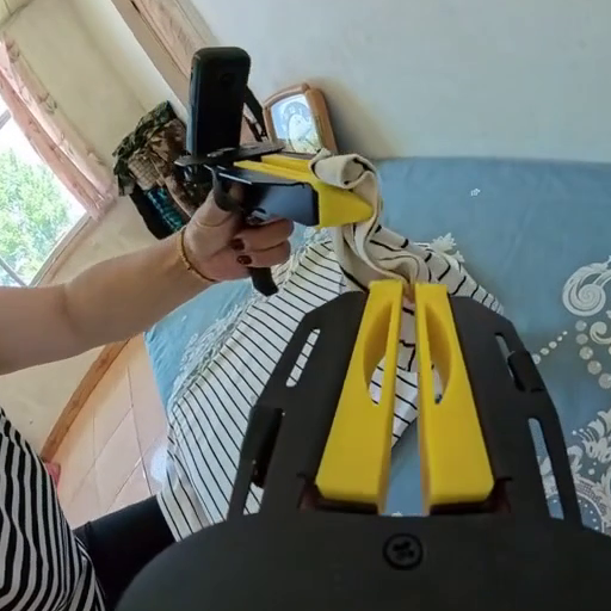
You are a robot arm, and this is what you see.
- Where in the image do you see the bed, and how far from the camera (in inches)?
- (544, 236), 20 inches
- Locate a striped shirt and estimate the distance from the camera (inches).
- (234, 380), 33 inches
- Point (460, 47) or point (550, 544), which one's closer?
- Point (550, 544)
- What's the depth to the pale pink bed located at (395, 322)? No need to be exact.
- No pale pink bed visible
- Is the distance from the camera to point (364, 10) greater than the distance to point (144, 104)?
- No
